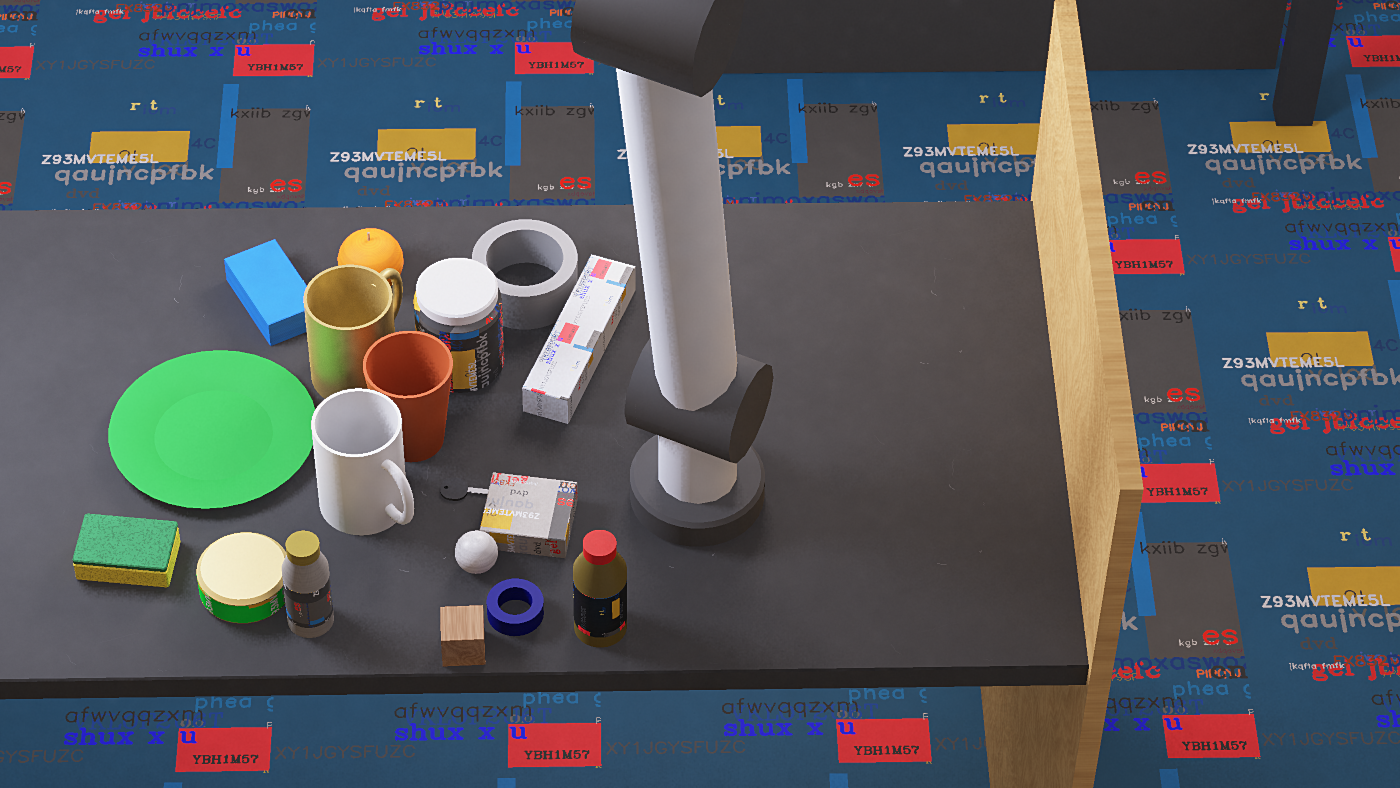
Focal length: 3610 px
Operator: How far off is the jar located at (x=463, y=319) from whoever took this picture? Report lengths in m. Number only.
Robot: 3.40
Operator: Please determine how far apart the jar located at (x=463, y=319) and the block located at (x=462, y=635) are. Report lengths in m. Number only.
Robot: 0.33
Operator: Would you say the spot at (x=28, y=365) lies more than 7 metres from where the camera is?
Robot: no
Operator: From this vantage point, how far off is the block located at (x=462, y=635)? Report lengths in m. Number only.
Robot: 3.25
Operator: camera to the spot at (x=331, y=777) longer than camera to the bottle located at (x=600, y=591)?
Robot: yes
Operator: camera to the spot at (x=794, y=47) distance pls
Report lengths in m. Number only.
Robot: 4.85
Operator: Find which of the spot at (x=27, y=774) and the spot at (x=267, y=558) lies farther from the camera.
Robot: spot at (x=27, y=774)
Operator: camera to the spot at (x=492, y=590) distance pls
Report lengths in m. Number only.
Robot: 3.30
